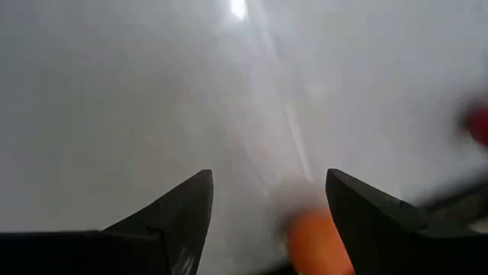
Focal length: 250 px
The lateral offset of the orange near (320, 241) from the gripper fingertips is 69 millimeters to the right.
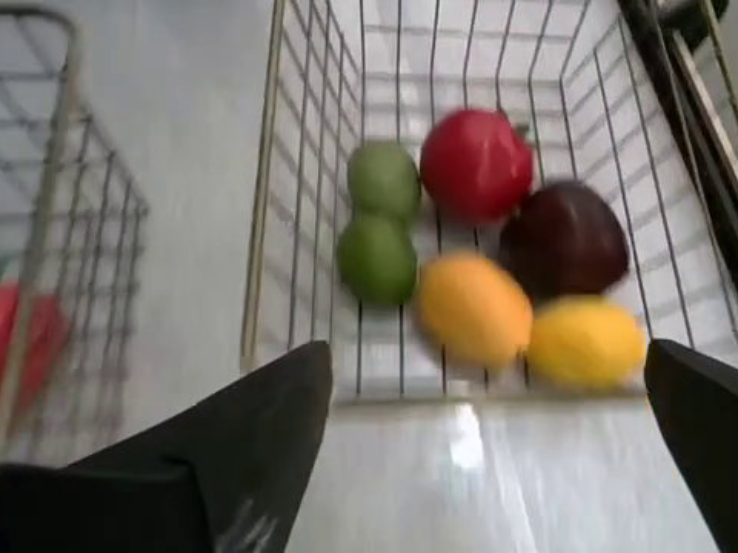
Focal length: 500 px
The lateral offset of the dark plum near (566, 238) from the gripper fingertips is 60 millimeters to the right.
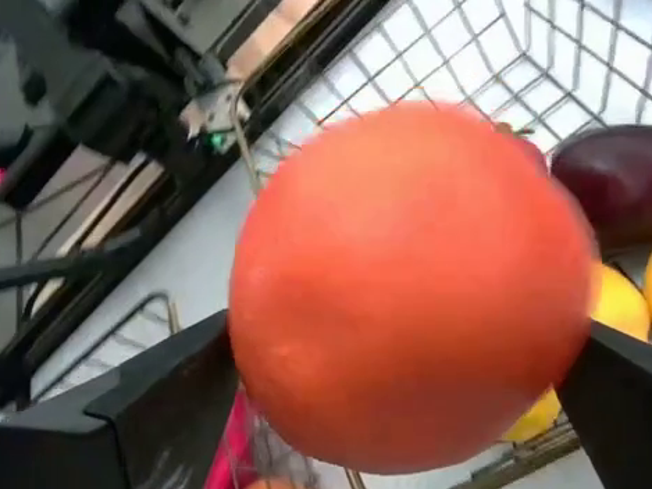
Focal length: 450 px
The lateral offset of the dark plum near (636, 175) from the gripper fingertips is 123 millimeters to the right.
